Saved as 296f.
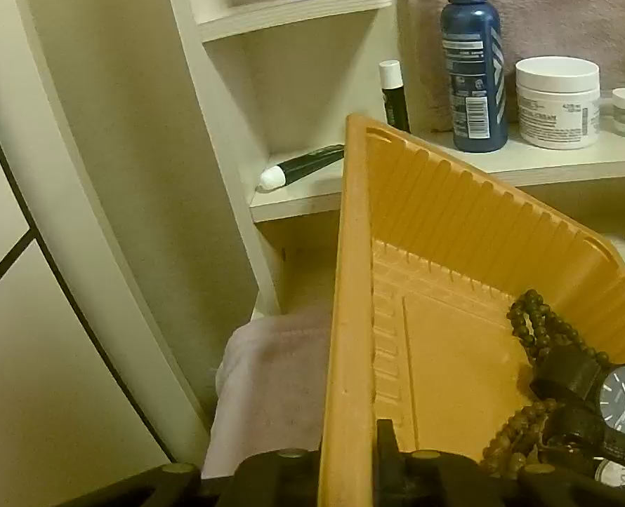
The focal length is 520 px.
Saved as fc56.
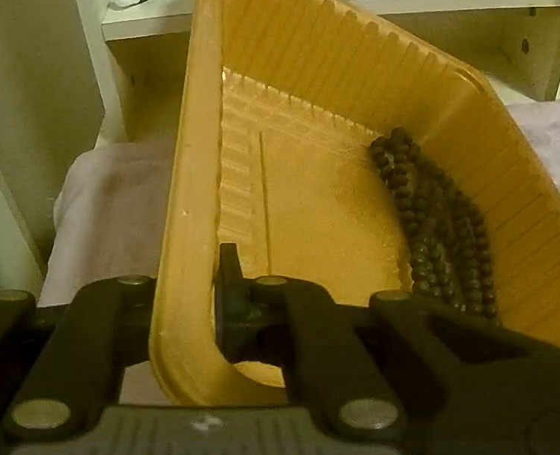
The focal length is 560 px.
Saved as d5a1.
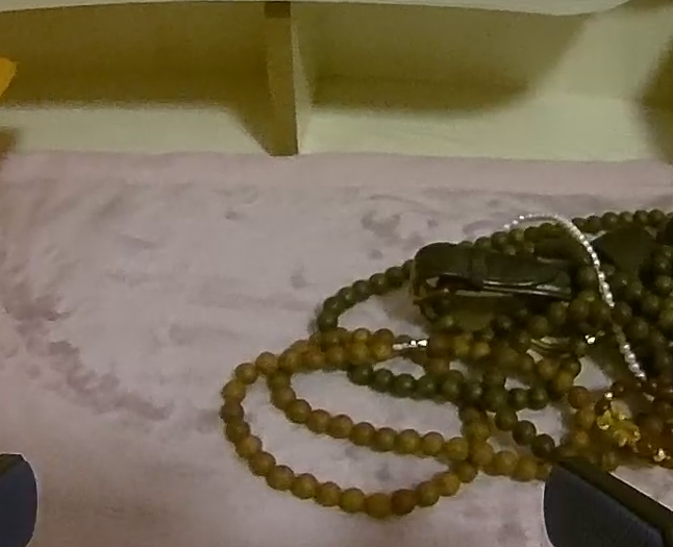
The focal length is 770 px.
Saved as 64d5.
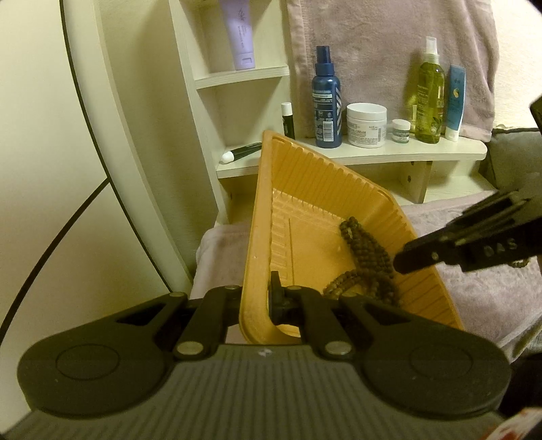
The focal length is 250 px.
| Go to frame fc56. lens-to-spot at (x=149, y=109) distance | 39.6 centimetres. |
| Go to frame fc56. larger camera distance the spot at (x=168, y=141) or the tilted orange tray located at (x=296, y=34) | The spot at (x=168, y=141). |
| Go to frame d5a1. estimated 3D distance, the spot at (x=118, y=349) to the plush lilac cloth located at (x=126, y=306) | 2.2 centimetres. |
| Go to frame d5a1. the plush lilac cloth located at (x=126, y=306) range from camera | 29.7 centimetres. |
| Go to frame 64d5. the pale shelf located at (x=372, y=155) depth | 32.7 centimetres. |
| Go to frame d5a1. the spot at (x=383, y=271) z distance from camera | 30.6 centimetres. |
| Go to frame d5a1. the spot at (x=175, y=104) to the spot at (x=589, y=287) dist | 26.1 centimetres. |
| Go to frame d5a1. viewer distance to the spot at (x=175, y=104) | 42.4 centimetres. |
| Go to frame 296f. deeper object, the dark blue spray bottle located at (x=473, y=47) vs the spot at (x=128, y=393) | The spot at (x=128, y=393). |
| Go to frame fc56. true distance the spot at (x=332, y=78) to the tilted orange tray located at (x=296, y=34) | 3.8 centimetres. |
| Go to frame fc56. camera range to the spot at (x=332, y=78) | 32.8 centimetres. |
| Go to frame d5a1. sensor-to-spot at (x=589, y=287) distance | 26.3 centimetres. |
